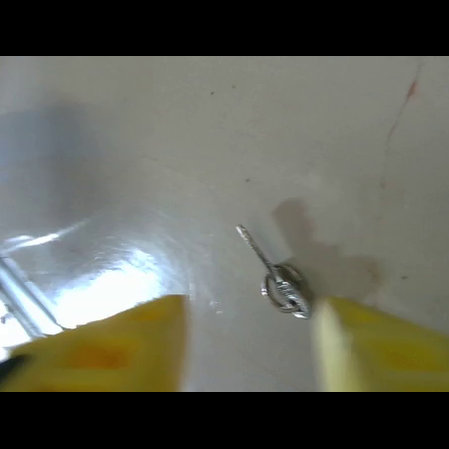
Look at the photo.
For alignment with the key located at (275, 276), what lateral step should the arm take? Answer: 0.7 centimeters to the right.
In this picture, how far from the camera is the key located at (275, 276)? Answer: Approx. 12.4 centimeters.
